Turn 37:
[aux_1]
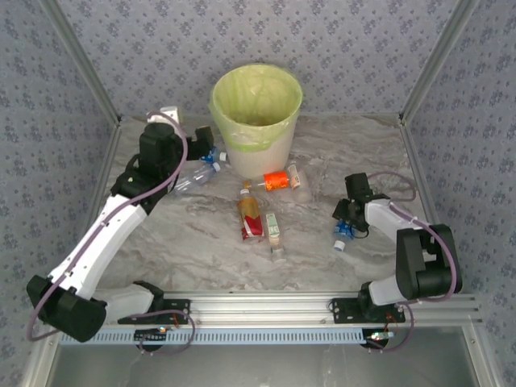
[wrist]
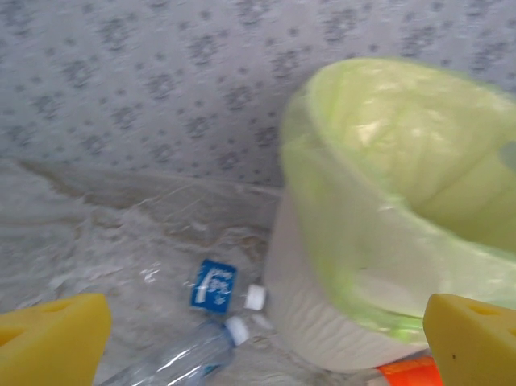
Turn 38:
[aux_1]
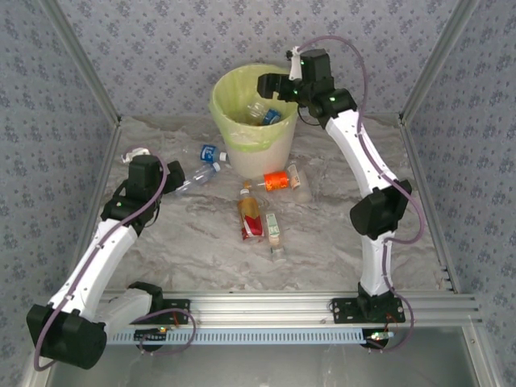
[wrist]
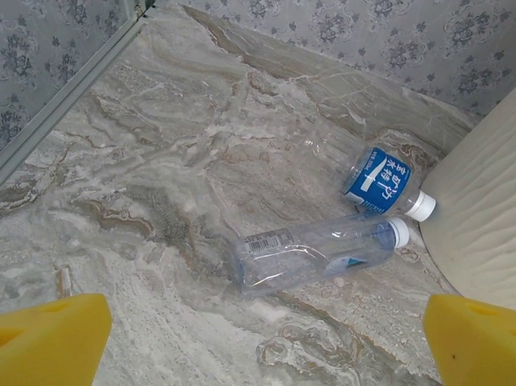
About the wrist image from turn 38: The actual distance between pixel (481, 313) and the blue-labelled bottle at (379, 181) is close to 26.3 centimetres.
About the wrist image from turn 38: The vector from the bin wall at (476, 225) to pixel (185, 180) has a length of 29.6 centimetres.
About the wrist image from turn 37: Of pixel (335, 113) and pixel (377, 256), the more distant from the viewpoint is pixel (335, 113).
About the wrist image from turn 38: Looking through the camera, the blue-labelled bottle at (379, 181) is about 32.6 centimetres away.
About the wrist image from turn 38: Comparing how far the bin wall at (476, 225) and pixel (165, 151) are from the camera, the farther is pixel (165, 151).
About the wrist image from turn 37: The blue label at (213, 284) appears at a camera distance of 38.2 centimetres.
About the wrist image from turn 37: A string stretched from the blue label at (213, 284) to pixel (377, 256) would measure 23.5 centimetres.
